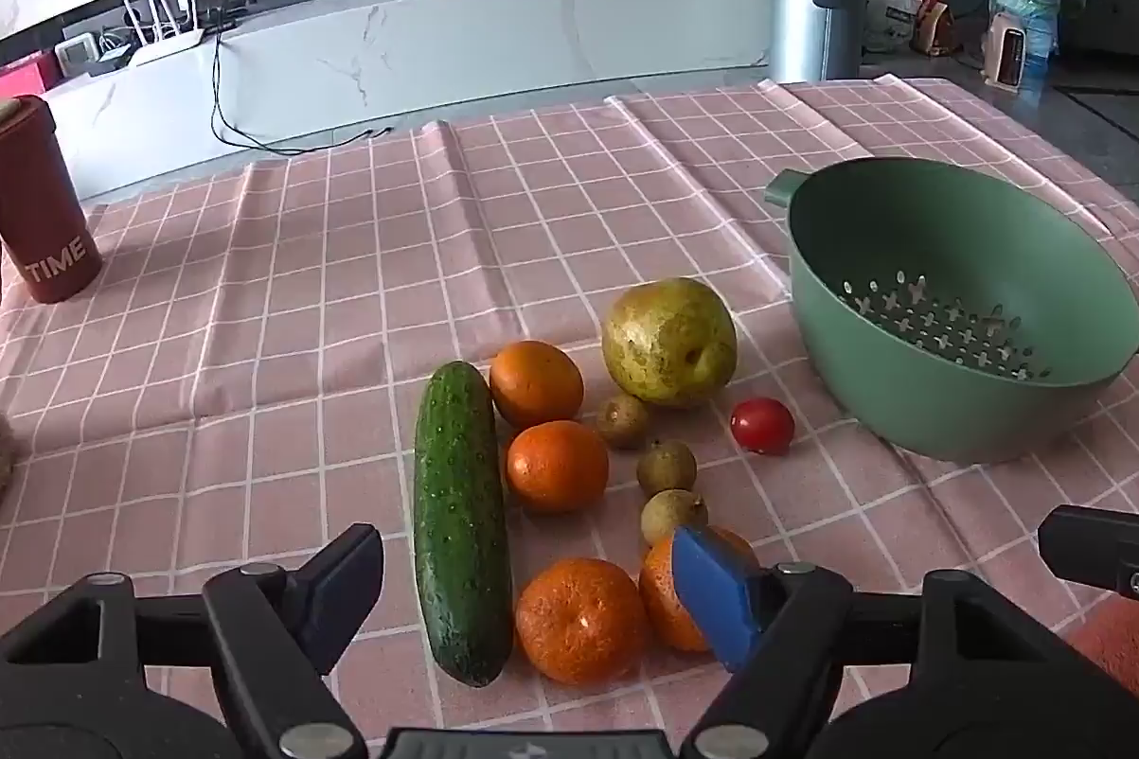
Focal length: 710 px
After turning the printed photo 360 degrees, which side of the yellow-green pear is the green colander on, right or left?
right

Would the yellow-green pear have to shift left in the image to move horizontally toward the green colander?
no

From the viewpoint of someone standing in front of the camera but facing toward the lens, on which side, left or right, does the red cup marked TIME sit relative to the cucumber?
right

With 12 o'clock as straight ahead, which is closer to the direction of the red cup marked TIME for a viewer in front of the camera looking back at it: 9 o'clock or 3 o'clock?
3 o'clock

After a top-bottom mirror of this image, would the metal bin near <817, 12> sit in the right or left half?
right

Tap the cucumber on its side nearest the cherry tomato near <762, 426>. Does it scoot right or left as the camera sees it?
left

